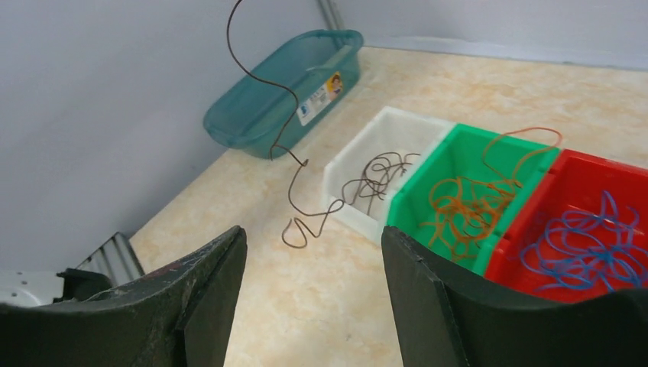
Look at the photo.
Which way to the white bin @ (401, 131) from the tool tip, left or right? -> I'm going with right.
How deep is the white bin relative to the fingertips, in the gripper's pointing direction? -> 31.1 centimeters along the approach axis.
